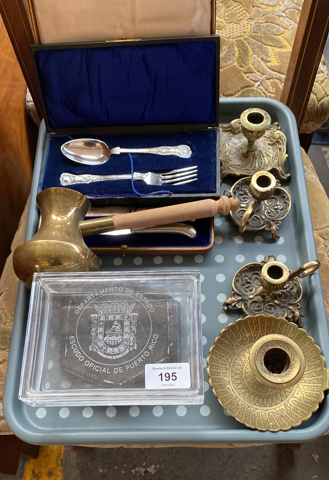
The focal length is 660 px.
<question>Which object, the round brass dish at pixel (267, 372) or the box lid at pixel (130, 86), has more distance to the camera?</question>
<answer>The box lid</answer>
<question>Need depth of the silver fork at pixel (146, 177) from the camera.</question>
<answer>72.9 centimeters</answer>
<question>Can u tell how long the box lid at pixel (130, 86) is</question>
<answer>19.9 centimeters</answer>
<question>For my lab report, what is the width of the glass lidded box at pixel (114, 339)?</question>
<answer>16.8 centimeters</answer>
